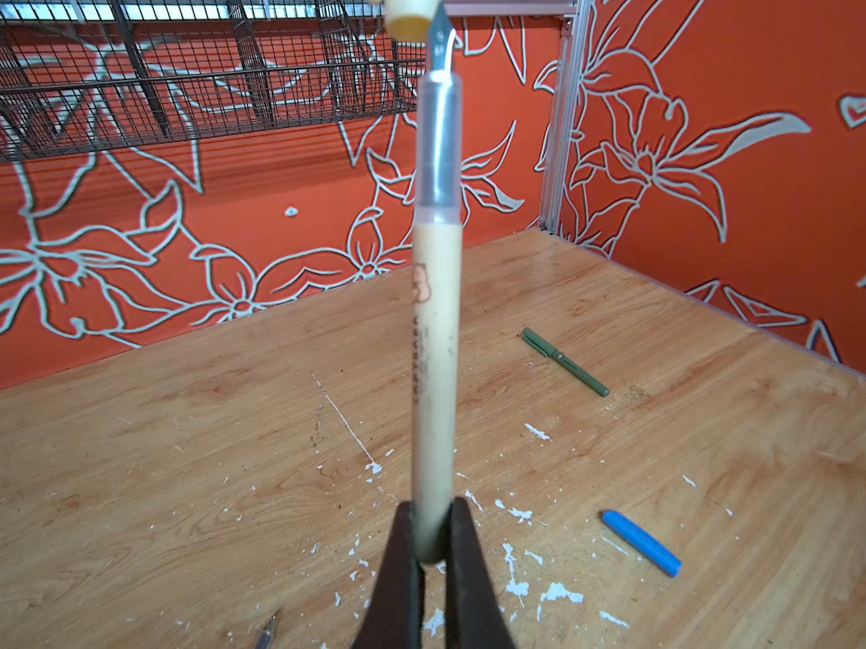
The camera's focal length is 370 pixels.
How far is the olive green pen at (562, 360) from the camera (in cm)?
46.0
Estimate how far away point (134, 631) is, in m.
0.27
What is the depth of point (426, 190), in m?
0.07
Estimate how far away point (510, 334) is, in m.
0.53
